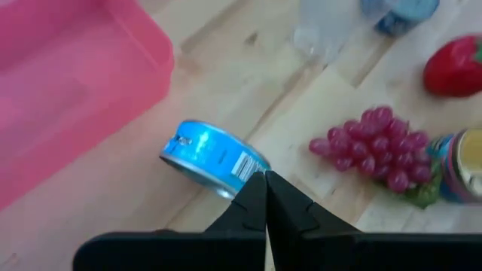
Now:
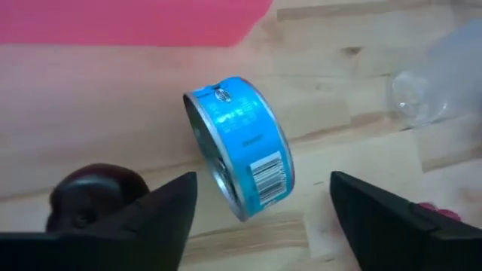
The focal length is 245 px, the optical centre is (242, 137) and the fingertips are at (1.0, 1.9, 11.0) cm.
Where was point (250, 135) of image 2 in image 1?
[218, 154]
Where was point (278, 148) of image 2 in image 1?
[241, 150]
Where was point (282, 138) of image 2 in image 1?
[240, 142]
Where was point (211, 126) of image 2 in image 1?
[191, 166]
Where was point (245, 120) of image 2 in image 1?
[209, 148]
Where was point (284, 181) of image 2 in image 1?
[260, 166]
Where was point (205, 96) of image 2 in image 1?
[175, 148]
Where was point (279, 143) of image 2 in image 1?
[240, 146]
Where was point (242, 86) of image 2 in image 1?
[193, 126]
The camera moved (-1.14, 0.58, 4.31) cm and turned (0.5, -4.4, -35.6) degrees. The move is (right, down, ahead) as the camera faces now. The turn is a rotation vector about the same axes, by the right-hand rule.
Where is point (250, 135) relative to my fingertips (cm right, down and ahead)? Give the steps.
In image 1: (218, 154)
Lens distortion: small
With the camera's turn undone = (218, 154) rotated by (-0.5, 4.4, 35.6) degrees = (230, 144)
Parallax in x = 230 - 250 = -20 px
Pixels from centre = 230 - 242 = -12 px
Depth = (focal length * move right - pixels from centre * move ahead) / parallax = (245 * (-1.14) - (-12) * 4.31) / (-20) = (-279.3 - (-51.72)) / (-20) = -227.58 / (-20) = 11.4 cm
Right of the camera = (x - centre x) * depth / focal length = (250 - 242) * 11.4 / 245 = 0.4 cm
Down from the camera = (y - centre y) * depth / focal length = (135 - 137) * 11.4 / 245 = -0.1 cm
Offset = (right, down, depth) - fingertips = (0.4, -0.1, 11.4) - (1.0, 1.9, 11.0) = (-0.6, -2.0, 0.4) cm
If I closed now, would that point be between the fingertips? maybe
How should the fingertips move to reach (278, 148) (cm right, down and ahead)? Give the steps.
In image 1: (241, 150)
Lens distortion: small
With the camera's turn undone = (241, 150) rotated by (-0.5, 4.4, 35.6) degrees = (251, 155)
Parallax in x = 251 - 278 = -27 px
Pixels from centre = 251 - 242 = 9 px
Depth = (focal length * move right - pixels from centre * move ahead) / parallax = (245 * (-1.14) - 9 * 4.31) / (-27) = (-279.3 - 38.79) / (-27) = -318.09 / (-27) = 11.8 cm
Right of the camera = (x - centre x) * depth / focal length = (278 - 242) * 11.8 / 245 = 1.7 cm
Down from the camera = (y - centre y) * depth / focal length = (148 - 137) * 11.8 / 245 = 0.5 cm
Offset = (right, down, depth) - fingertips = (1.7, 0.5, 11.8) - (1.0, 1.9, 11.0) = (0.7, -1.4, 0.8) cm
If I closed now, would that point be between the fingertips? maybe
